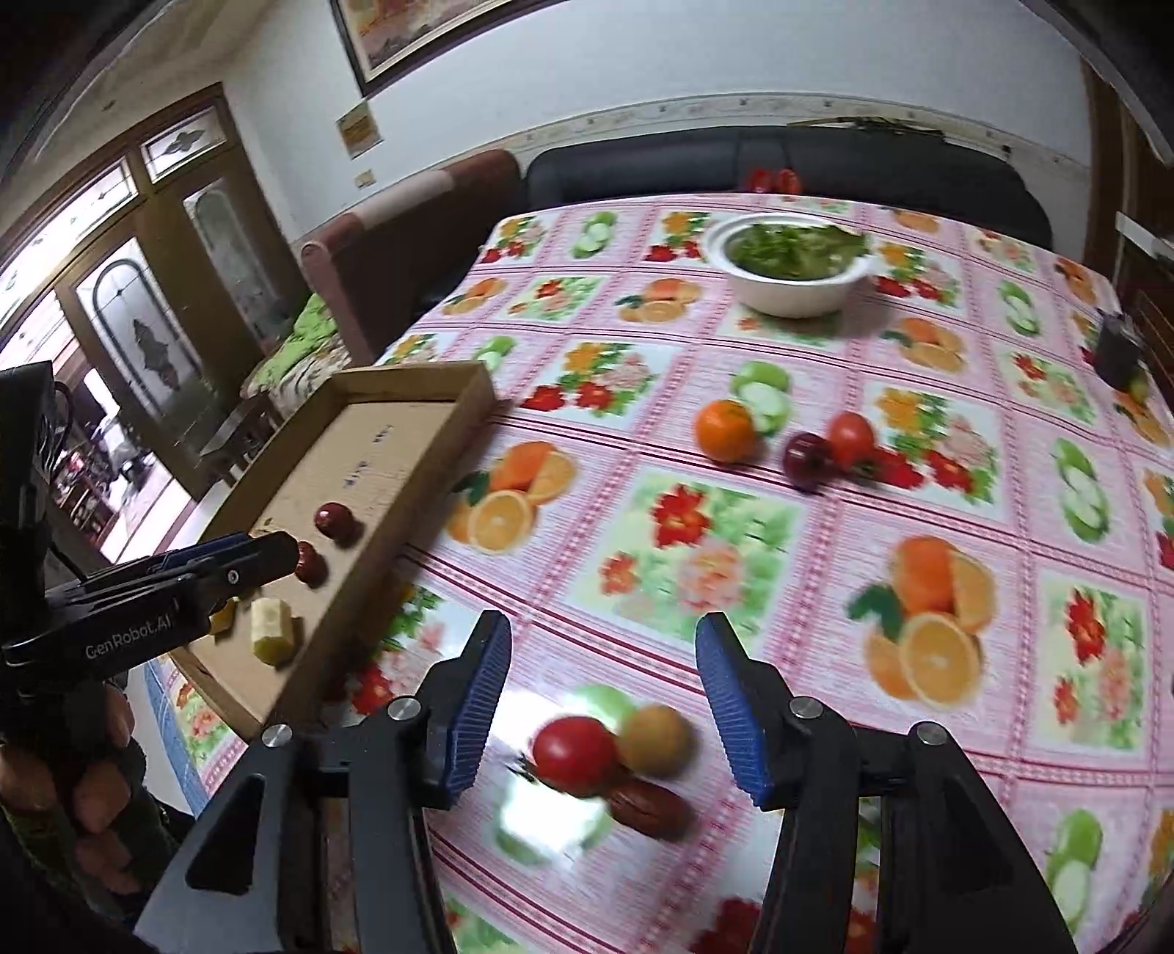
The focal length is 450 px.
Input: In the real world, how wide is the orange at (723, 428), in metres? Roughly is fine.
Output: 0.03 m.
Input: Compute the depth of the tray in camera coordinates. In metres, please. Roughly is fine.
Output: 0.34 m.
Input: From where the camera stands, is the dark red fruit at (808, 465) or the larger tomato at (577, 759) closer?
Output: The larger tomato.
